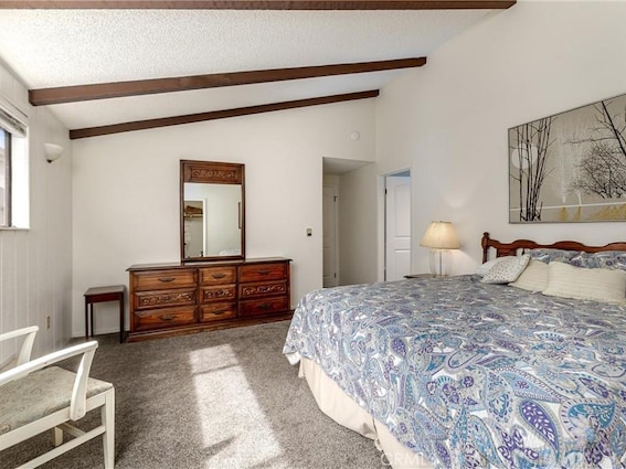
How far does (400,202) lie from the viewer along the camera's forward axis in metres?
5.28

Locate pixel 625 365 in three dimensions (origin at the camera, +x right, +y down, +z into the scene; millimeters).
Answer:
(1023, 430, 1047)

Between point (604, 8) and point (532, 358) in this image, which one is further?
point (604, 8)

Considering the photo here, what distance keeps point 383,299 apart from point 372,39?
95.0 inches

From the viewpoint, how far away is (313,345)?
2298mm

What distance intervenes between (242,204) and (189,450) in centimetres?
306

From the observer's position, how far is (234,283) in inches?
158

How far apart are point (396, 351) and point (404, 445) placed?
1.18ft

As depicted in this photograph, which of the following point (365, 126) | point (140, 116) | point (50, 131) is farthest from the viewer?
point (365, 126)

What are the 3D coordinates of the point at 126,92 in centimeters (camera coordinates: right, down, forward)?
(-148, -113, 270)

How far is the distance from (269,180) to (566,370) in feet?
13.2

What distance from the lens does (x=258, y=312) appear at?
4151 millimetres

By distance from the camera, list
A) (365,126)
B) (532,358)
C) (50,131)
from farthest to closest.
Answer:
1. (365,126)
2. (50,131)
3. (532,358)

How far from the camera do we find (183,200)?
13.6 ft

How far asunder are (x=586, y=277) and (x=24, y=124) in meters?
4.00

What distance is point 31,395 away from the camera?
4.93 feet

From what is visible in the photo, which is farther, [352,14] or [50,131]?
[50,131]

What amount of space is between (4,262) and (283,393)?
6.61ft

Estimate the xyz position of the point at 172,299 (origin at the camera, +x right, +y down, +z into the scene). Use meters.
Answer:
(-1.53, 0.72, 3.71)

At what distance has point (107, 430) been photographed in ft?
5.28

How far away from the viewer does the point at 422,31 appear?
127 inches

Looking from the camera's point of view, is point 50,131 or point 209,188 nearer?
point 50,131

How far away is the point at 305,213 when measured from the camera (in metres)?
4.85
